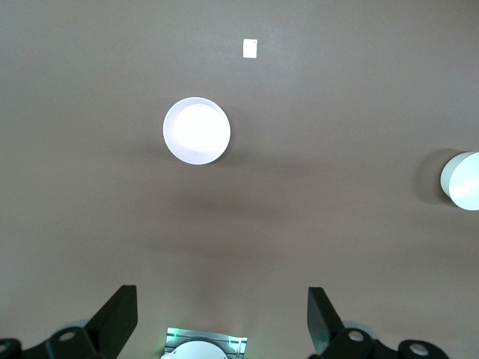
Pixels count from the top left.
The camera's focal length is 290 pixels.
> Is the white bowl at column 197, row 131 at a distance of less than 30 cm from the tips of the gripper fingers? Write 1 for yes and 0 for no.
0
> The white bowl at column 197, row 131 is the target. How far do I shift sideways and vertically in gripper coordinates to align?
left 7.7 cm, up 12.6 cm
